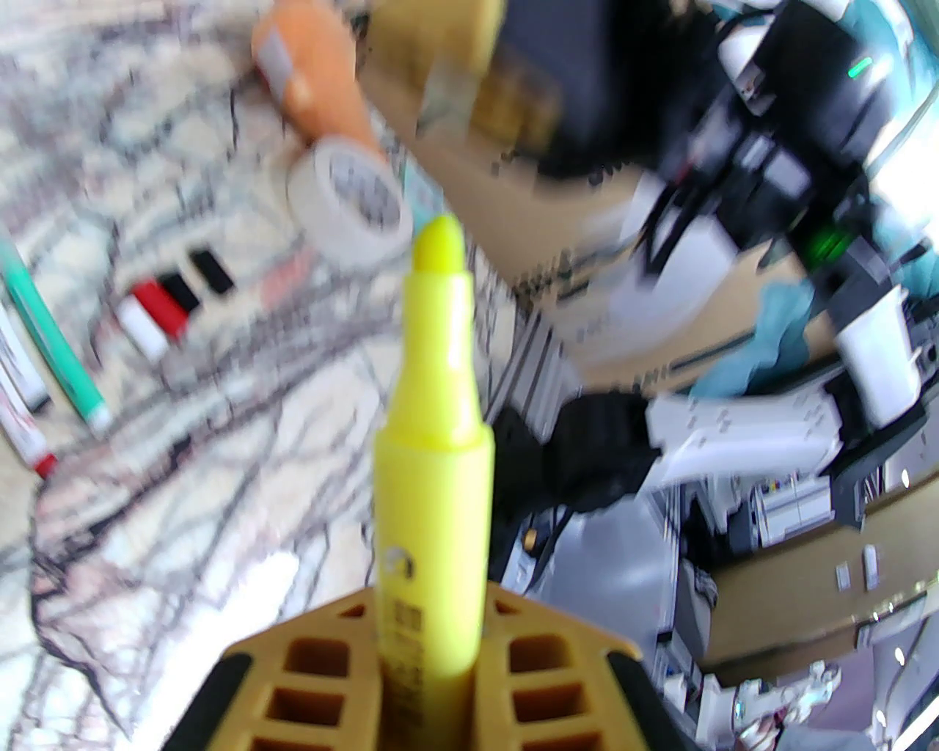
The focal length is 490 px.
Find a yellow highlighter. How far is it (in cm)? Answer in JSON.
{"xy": [435, 447], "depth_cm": 5.0}
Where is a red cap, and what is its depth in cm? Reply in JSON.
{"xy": [44, 468], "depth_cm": 16.3}
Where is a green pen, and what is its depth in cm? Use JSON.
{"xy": [67, 369], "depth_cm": 18.7}
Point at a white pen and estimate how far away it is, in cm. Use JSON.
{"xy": [24, 434], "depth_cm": 15.7}
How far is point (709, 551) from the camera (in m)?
2.500
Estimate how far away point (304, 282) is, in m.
0.354
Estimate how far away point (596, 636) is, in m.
0.065
